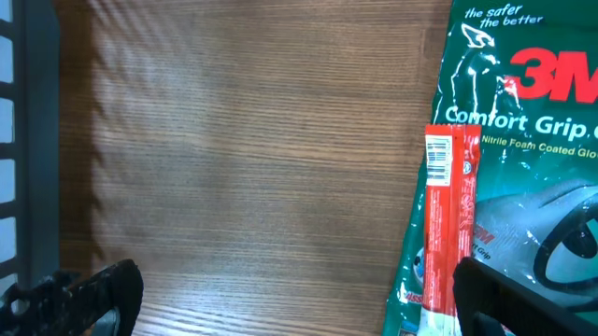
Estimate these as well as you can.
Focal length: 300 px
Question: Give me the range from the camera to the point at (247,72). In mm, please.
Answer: 219 millimeters

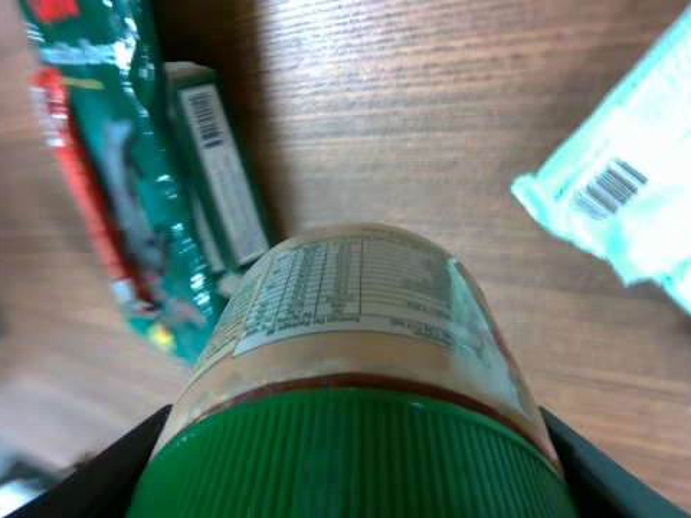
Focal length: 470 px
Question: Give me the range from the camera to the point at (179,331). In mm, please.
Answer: 283 millimeters

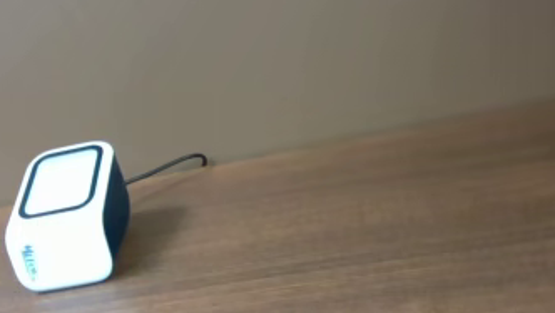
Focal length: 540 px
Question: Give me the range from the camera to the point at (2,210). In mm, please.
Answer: 648 millimeters

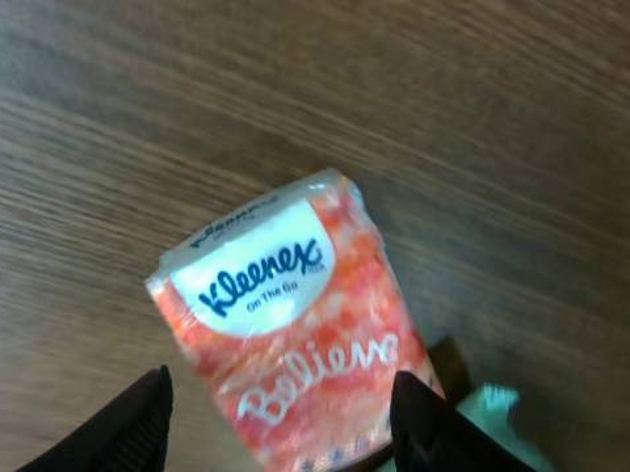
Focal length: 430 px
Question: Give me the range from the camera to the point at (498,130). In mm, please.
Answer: 129 millimeters

